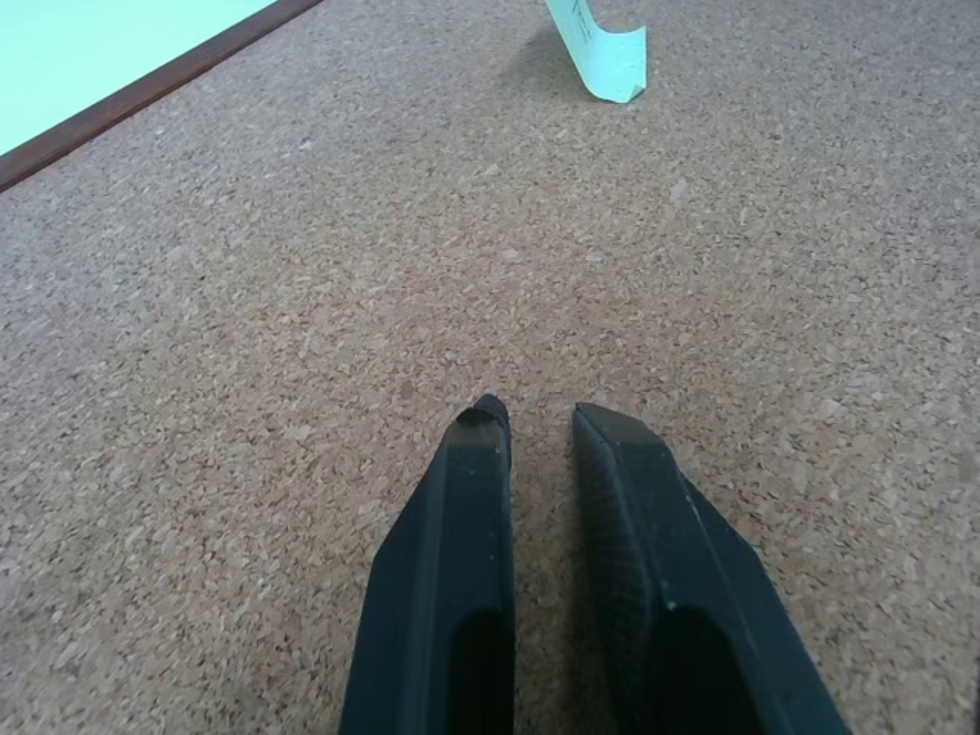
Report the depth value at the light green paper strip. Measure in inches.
7.4
